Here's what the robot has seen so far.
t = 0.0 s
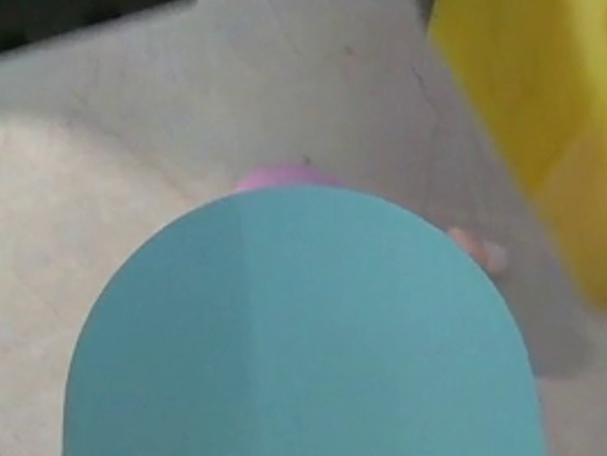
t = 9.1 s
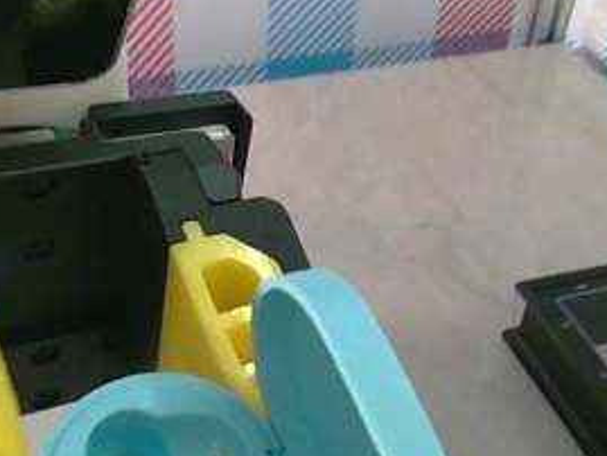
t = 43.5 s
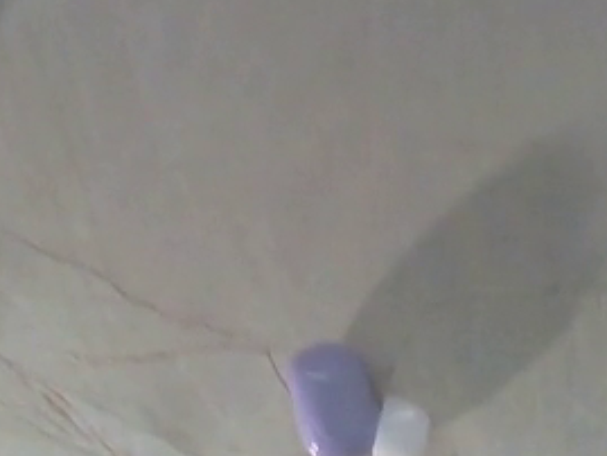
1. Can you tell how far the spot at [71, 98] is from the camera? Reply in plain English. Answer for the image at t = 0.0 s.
The spot at [71, 98] sits about 414 millimeters away.
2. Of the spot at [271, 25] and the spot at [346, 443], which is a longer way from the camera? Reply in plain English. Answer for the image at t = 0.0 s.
The spot at [271, 25] is deeper.
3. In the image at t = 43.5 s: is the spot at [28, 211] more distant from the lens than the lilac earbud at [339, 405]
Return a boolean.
true
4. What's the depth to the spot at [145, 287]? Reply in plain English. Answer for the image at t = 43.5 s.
About 174 millimeters from the camera.
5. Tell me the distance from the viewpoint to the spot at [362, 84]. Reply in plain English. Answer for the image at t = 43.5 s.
Approximately 160 millimeters.
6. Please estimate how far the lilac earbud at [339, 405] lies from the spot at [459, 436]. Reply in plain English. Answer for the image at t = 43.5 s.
Roughly 23 millimeters in a straight line.
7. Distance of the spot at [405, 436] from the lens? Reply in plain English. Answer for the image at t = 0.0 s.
I'd say 70 millimeters.
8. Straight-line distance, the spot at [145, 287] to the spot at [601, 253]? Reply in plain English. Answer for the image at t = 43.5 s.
Around 85 millimeters.
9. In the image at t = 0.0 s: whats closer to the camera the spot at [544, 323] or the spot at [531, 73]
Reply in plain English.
The spot at [531, 73] is closest.
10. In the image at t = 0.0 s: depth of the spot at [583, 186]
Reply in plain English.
Approximately 104 millimeters.
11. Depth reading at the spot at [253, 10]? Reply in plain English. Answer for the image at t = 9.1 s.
Maybe 803 millimeters.
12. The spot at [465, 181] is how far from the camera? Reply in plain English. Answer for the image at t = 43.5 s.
154 millimeters or so.
